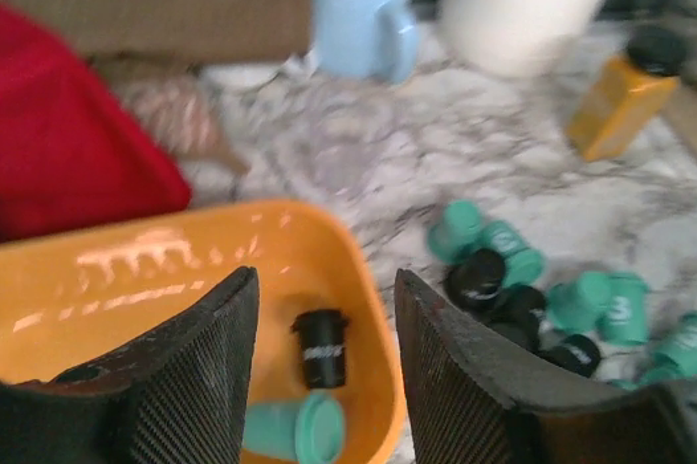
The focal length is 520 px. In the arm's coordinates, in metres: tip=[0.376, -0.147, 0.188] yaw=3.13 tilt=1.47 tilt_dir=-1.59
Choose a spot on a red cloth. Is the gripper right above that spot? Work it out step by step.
Red cloth: at (23, 149)
Spot straight below the gripper: (295, 395)
Error right in the image: about -0.176 m
Error up in the image: about 0.146 m
Image right, in the arm's axes = (cos(yaw), sin(yaw)) = (cos(3.13), sin(3.13)) = (-1.000, 0.012)
Image up, in the arm's axes = (-sin(yaw), cos(yaw)) = (-0.012, -1.000)
Move = error right * image right + error up * image up = -0.176 * (-1.000, 0.012) + 0.146 * (-0.012, -1.000) = (0.174, -0.148) m
Target = tip + move = (0.376, -0.147) + (0.174, -0.148) = (0.550, -0.295) m
Distance to move = sqrt(0.174^2 + (-0.148)^2) = 0.228 m
Lined up (within 0.02 m)? 0.228 >= 0.02, so no
